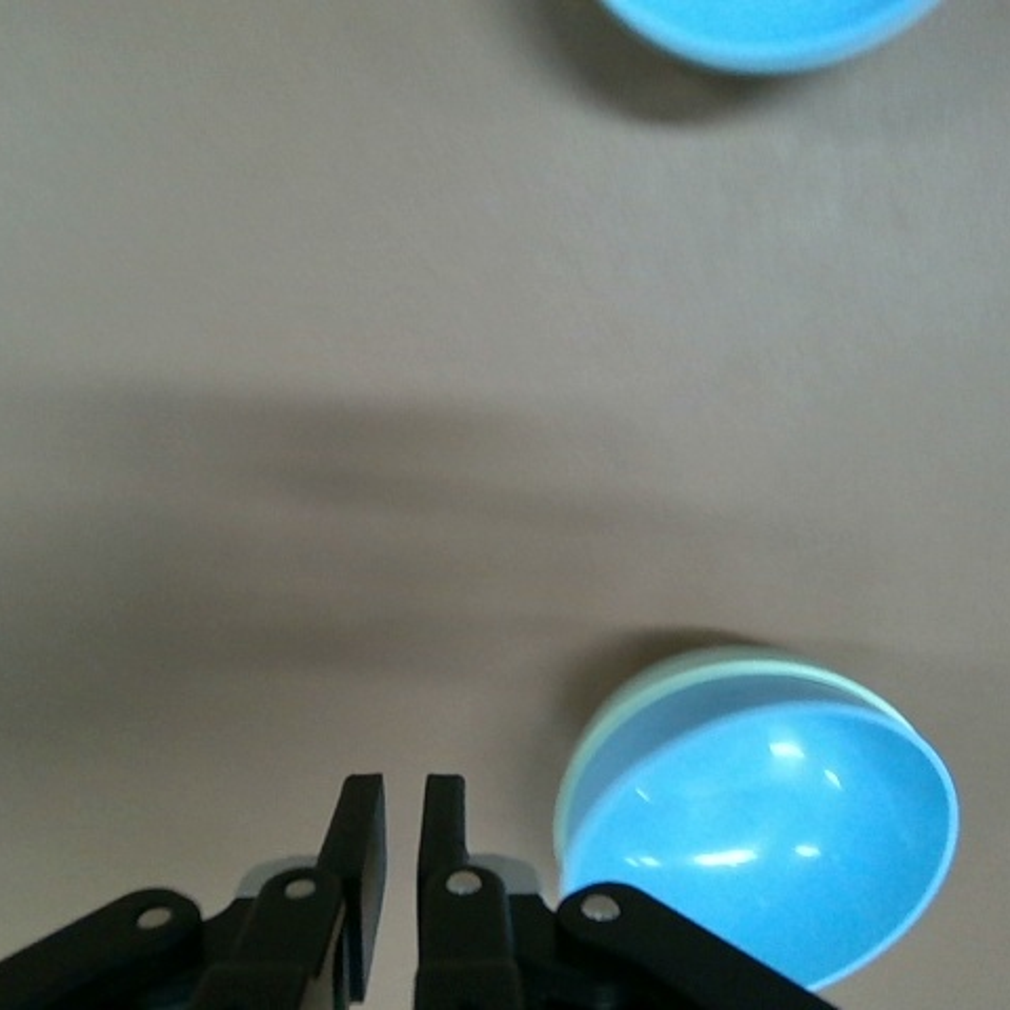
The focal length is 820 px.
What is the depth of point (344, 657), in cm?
33.7
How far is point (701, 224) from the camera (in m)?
0.285
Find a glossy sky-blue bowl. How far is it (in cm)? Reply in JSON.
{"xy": [748, 788], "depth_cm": 31.9}
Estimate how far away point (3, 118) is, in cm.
29.5
